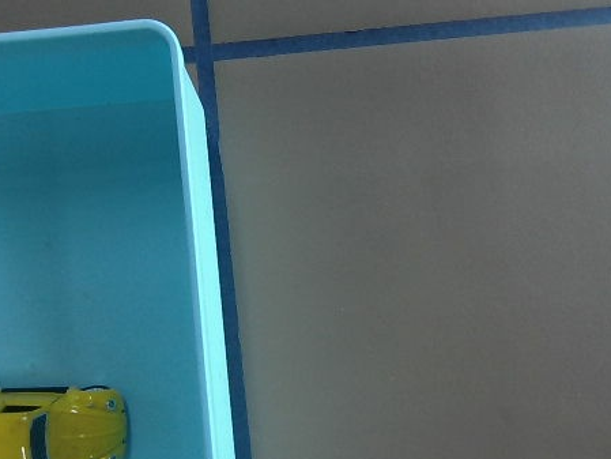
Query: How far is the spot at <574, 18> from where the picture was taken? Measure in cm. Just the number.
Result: 37.6
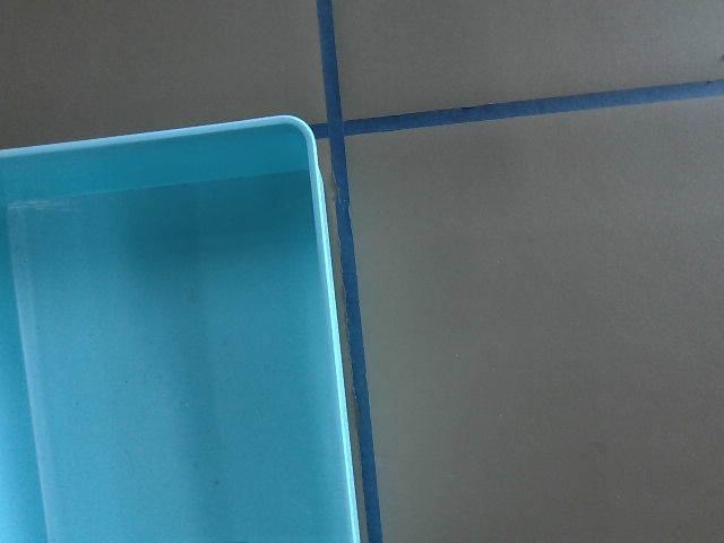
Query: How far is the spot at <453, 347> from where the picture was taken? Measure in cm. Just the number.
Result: 35.9
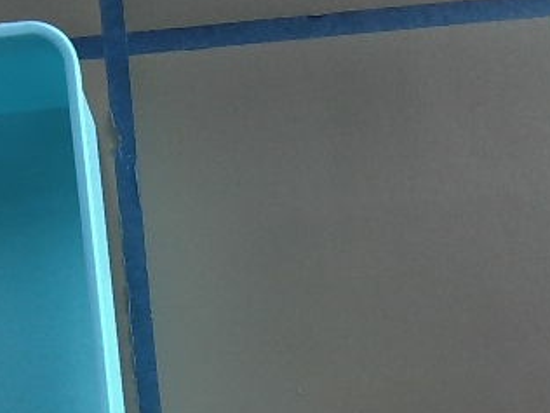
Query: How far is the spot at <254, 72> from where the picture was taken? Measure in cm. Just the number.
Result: 36.1
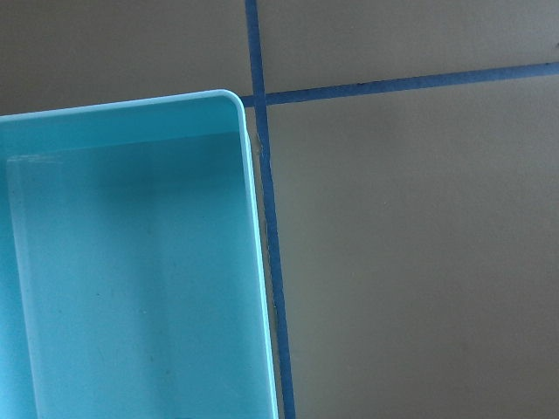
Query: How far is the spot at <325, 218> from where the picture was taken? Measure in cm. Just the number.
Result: 35.9
